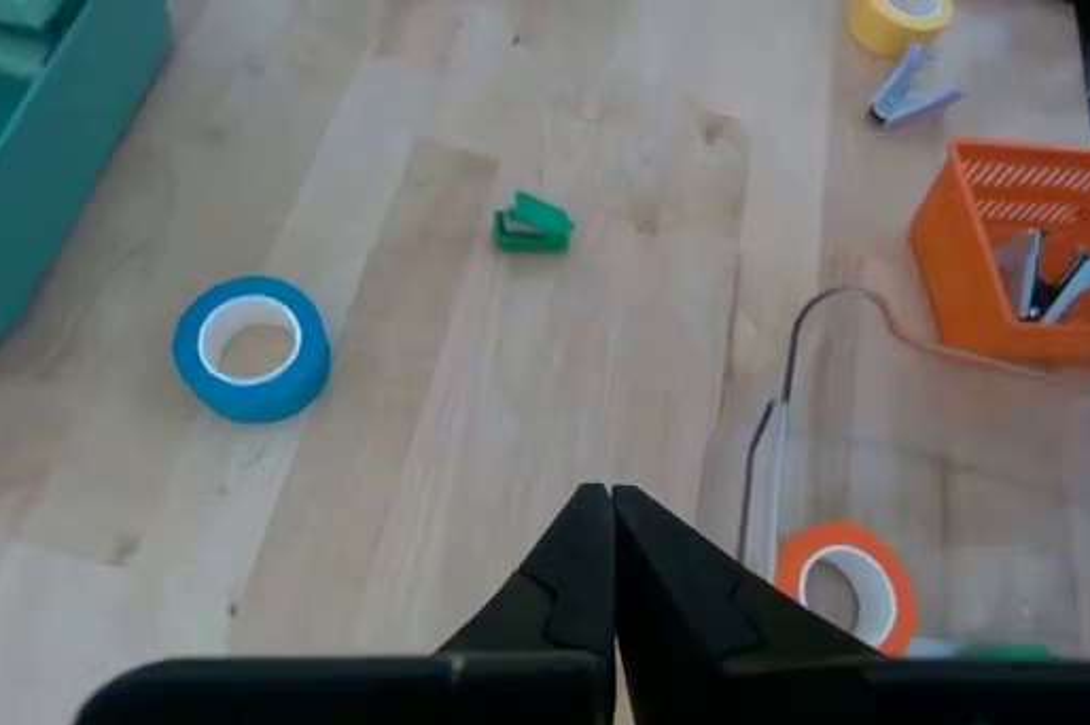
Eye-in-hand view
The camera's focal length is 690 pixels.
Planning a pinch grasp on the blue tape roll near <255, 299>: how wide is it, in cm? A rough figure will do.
It measures about 6 centimeters.

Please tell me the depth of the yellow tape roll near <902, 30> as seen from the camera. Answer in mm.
It's 442 millimeters away.

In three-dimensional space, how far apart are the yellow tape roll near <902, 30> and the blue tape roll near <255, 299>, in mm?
Around 432 millimeters.

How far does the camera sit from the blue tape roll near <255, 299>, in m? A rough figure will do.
Close to 0.30 meters.

